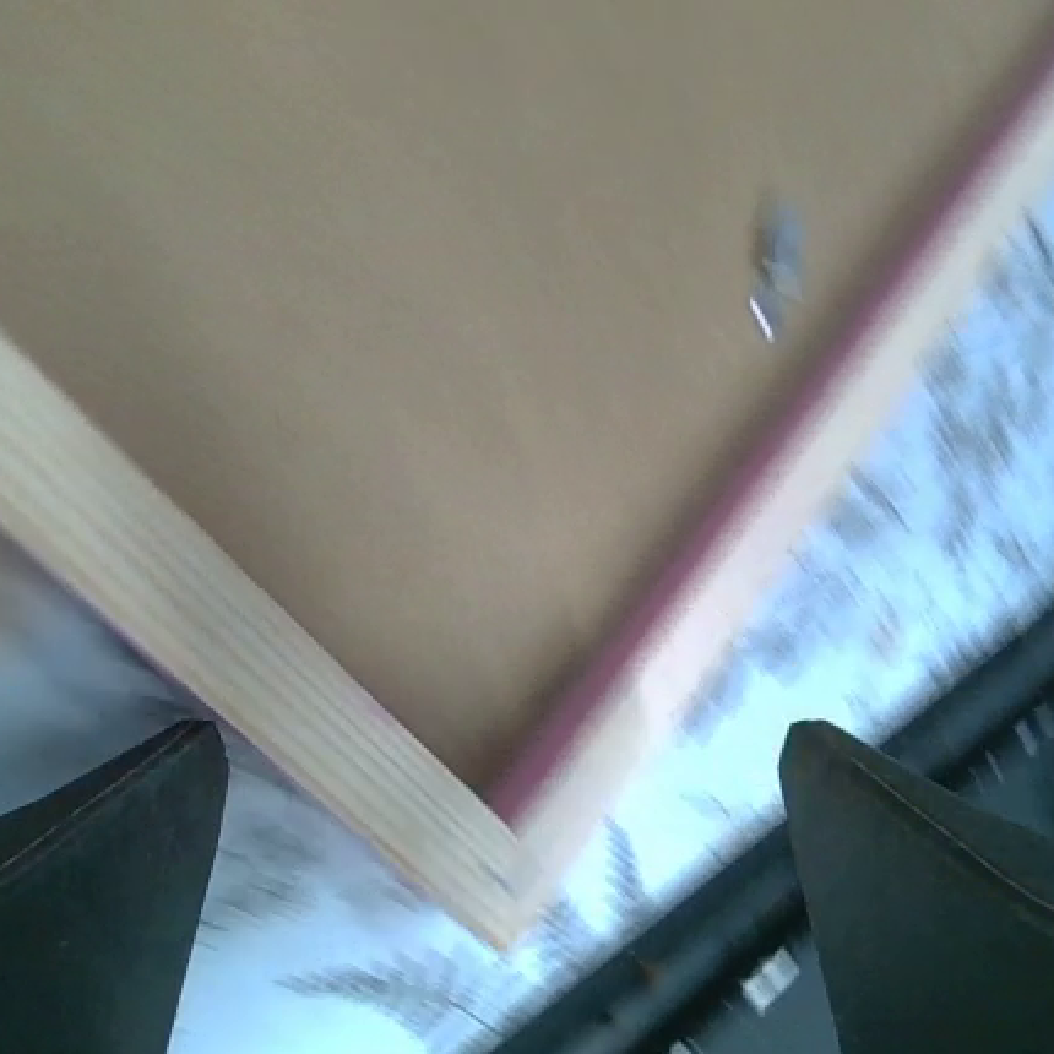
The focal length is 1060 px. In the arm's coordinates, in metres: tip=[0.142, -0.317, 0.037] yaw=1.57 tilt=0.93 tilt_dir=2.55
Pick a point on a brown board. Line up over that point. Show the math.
Brown board: at (346, 234)
Where the gripper would land: (410, 697)
Error right in the image ≈ -0.010 m
Error up in the image ≈ 0.071 m
Image right, in the arm's axes = (cos(yaw), sin(yaw)) = (cos(1.57), sin(1.57)) = (0.001, 1.000)
Image up, in the arm's axes = (-sin(yaw), cos(yaw)) = (-1.000, 0.001)
Move = error right × image right + error up × image up = -0.010 × (0.001, 1.000) + 0.071 × (-1.000, 0.001) = (-0.071, -0.010) m
Goal = tip + move = (0.142, -0.317) + (-0.071, -0.010) = (0.071, -0.327) m
Length of the move = √((-0.071)² + (-0.010)²) = 0.072 m
Lined up before moving (within 0.02 m)? 0.072 ≥ 0.02, so no
